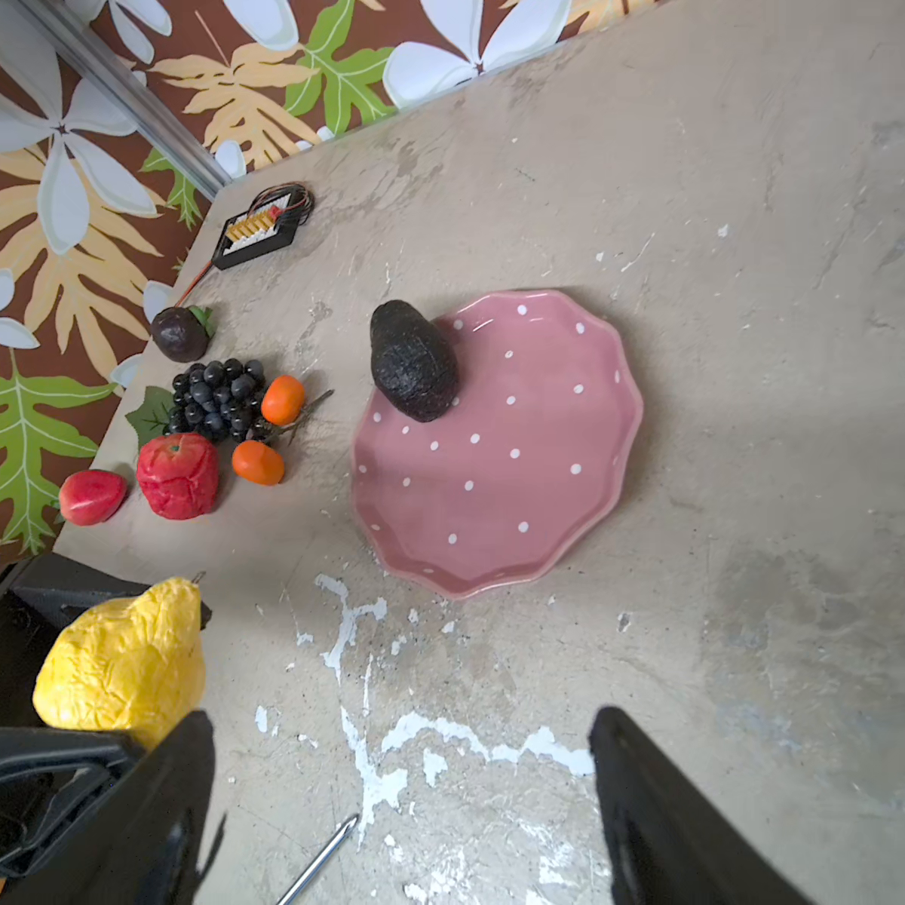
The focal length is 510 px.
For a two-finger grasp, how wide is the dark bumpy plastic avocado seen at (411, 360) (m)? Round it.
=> about 0.05m
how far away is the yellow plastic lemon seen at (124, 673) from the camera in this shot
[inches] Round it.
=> about 7in
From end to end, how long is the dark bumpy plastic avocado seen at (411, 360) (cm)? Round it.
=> about 8cm
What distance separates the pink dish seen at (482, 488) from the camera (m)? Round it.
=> about 0.32m
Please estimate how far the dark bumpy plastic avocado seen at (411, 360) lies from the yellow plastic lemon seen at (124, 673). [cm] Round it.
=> about 22cm
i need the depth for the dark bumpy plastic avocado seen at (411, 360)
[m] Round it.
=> about 0.33m
